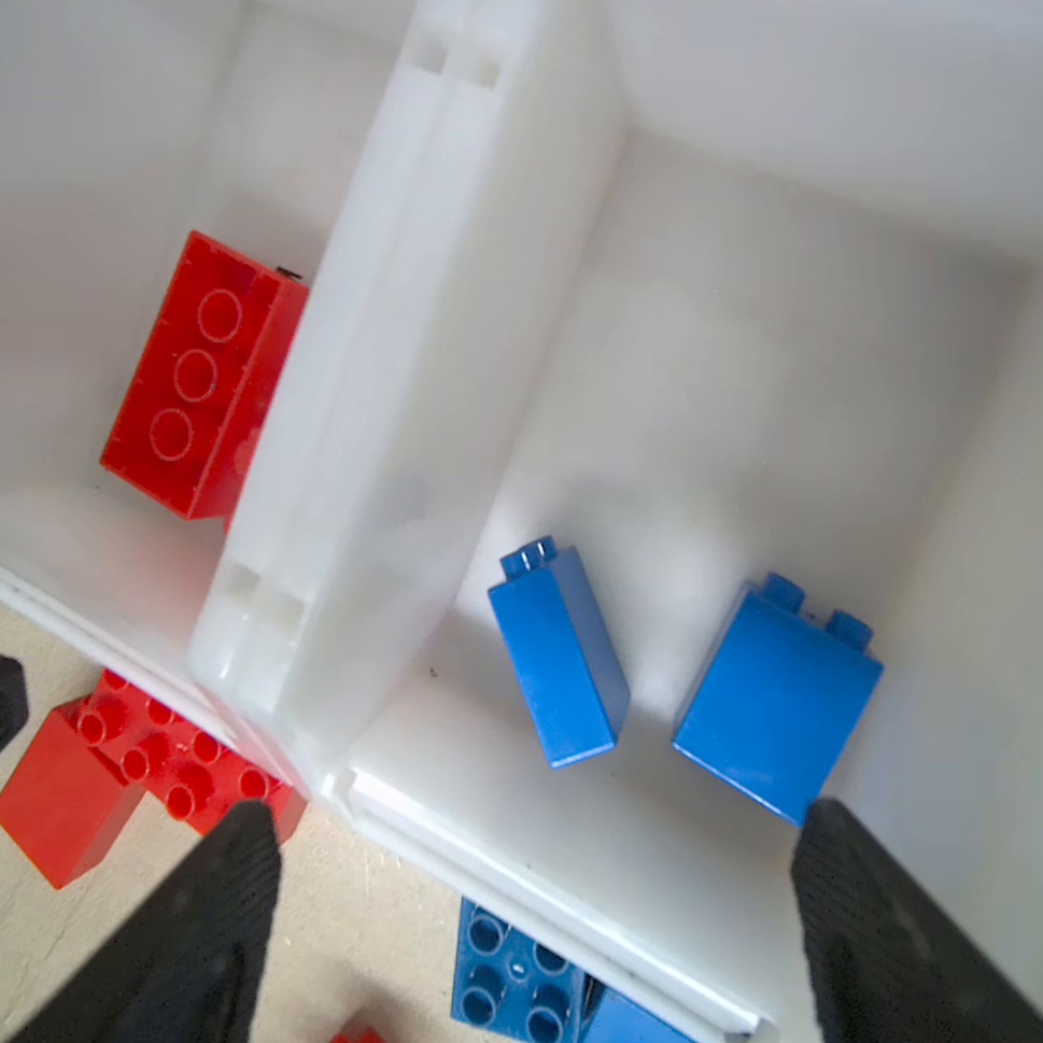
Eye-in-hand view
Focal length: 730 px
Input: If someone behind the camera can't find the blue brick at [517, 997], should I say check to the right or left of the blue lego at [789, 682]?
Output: left
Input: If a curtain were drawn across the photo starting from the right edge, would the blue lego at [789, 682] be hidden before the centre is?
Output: yes
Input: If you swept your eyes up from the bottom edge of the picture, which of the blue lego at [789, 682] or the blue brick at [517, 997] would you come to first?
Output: the blue brick
